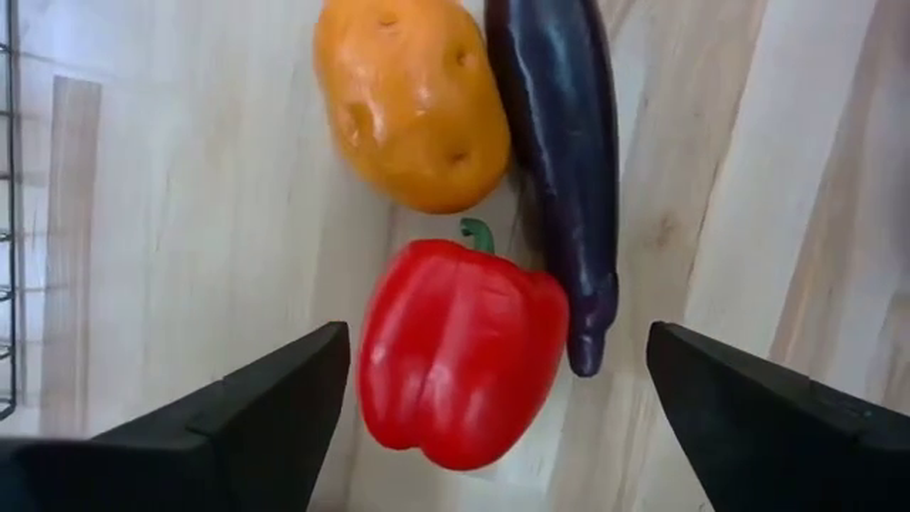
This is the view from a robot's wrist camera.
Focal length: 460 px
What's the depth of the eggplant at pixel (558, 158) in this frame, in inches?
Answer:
The camera is 6.7 in from the eggplant at pixel (558, 158).
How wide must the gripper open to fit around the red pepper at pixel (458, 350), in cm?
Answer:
roughly 6.3 cm
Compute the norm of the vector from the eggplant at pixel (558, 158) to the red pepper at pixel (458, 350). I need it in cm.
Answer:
8.1 cm or so.
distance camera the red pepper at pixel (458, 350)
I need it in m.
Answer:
Its depth is about 0.140 m.
